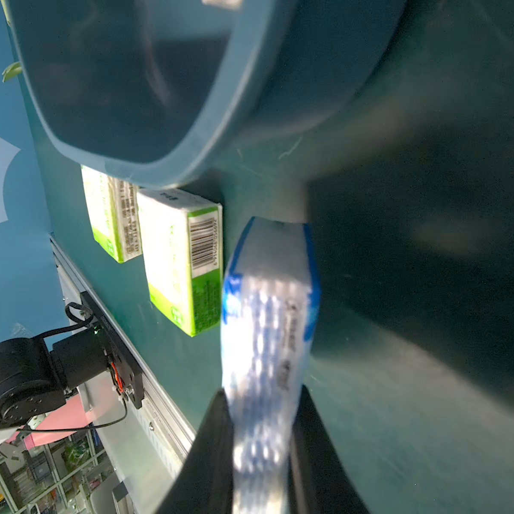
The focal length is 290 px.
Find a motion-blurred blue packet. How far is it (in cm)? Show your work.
Location: (269, 284)
Edges: (222, 362), (304, 370)
Size in the image = sqrt((304 - 222)^2 + (370 - 362)^2) = 82 px
Actual size: about 2.0 cm
Depth = focal length * actual size / size in the image = 290 * 2.0 / 82 = 7.1 cm
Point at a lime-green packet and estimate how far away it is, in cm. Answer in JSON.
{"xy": [181, 220], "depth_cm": 14.4}
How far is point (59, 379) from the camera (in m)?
0.365
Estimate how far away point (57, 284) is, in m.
0.659
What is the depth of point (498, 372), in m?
0.086
